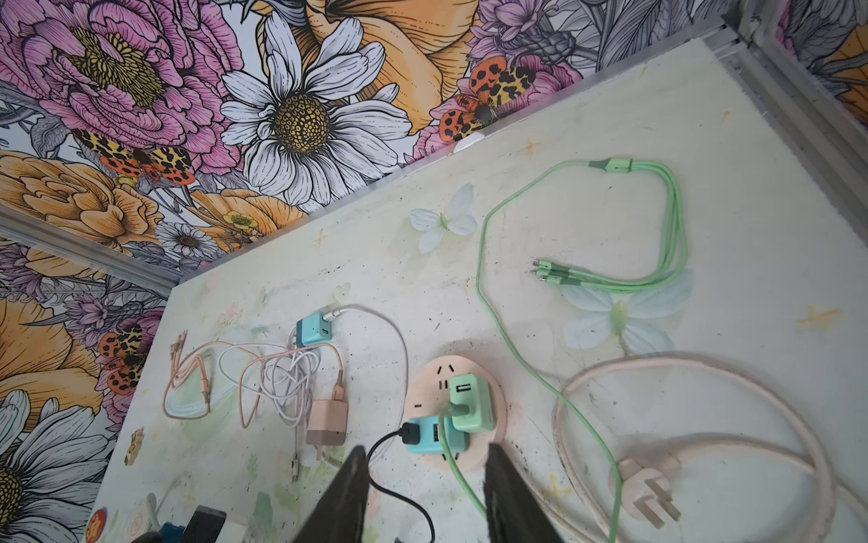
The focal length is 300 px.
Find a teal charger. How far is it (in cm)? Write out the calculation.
Location: (313, 329)
Edges: (295, 332), (331, 325)
Size in pixels = √((331 - 295)² + (332 - 325)²) = 37 px
Real size ≈ 5.3 cm
Depth = focal length × real size / size in pixels = 300 × 5.3 / 37 = 43.0 cm
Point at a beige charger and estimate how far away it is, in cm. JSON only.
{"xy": [326, 420], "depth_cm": 35.4}
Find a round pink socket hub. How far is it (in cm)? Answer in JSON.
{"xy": [425, 380], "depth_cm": 31.8}
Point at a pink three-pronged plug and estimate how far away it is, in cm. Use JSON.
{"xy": [645, 483], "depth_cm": 22.7}
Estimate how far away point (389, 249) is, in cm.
46.2
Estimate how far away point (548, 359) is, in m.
0.298
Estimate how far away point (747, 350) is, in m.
0.233
